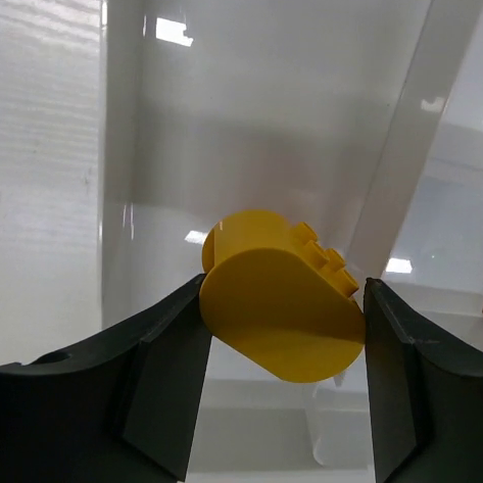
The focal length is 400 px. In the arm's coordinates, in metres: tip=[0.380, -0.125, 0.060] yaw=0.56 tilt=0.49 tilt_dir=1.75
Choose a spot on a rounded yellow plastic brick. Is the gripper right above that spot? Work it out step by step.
Rounded yellow plastic brick: pixel (276, 291)
Going straight down, the gripper lands at: (283, 286)
Gap right in the picture ~ -0.005 m
Gap up in the picture ~ 0.013 m
Picture right, in the arm's axes = (cos(yaw), sin(yaw)) = (cos(0.56), sin(0.56)) = (0.847, 0.531)
Picture up, in the arm's axes = (-sin(yaw), cos(yaw)) = (-0.531, 0.847)
Move = gap right * picture right + gap up * picture up = -0.005 * (0.847, 0.531) + 0.013 * (-0.531, 0.847) = (-0.011, 0.008) m
Goal = tip + move = (0.380, -0.125) + (-0.011, 0.008) = (0.369, -0.117) m
Distance to move = sqrt((-0.011)**2 + 0.008**2) = 0.014 m
Lined up (within 0.02 m)? 0.014 < 0.02, so yes
